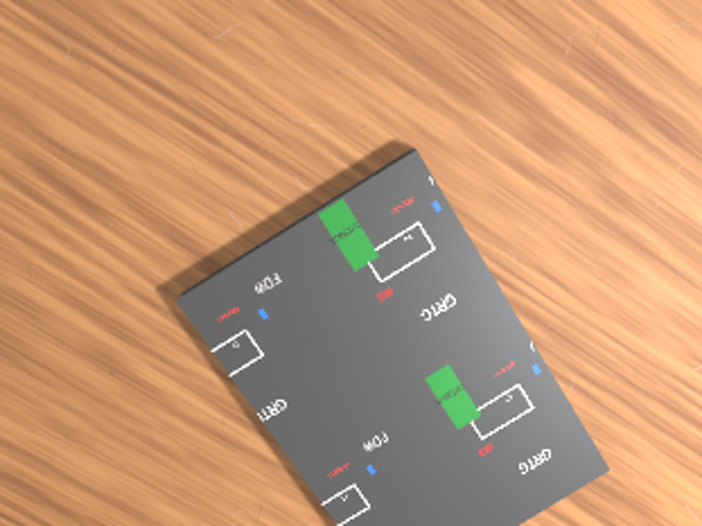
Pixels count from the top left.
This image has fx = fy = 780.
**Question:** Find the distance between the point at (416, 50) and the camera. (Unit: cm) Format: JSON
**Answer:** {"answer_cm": 36.2}

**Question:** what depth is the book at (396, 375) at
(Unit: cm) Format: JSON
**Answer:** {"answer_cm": 38.2}

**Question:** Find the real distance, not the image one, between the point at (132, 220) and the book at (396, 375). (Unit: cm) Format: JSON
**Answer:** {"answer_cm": 14.7}

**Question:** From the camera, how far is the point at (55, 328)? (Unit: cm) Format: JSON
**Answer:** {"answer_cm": 38.7}

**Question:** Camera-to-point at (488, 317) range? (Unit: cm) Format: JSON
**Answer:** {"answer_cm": 37.7}

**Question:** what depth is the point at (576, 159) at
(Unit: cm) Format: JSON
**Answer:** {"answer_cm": 37.4}

